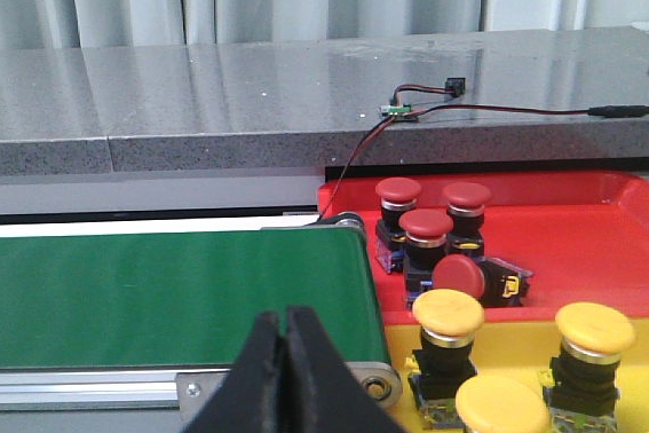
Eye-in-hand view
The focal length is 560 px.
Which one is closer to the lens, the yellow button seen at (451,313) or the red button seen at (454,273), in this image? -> Closer: the yellow button
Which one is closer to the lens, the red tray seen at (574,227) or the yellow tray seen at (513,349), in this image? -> Closer: the yellow tray
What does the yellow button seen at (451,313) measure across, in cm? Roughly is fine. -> It's about 4 cm across.
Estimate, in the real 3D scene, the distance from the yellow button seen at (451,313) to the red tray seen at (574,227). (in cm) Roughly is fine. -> approx 31 cm
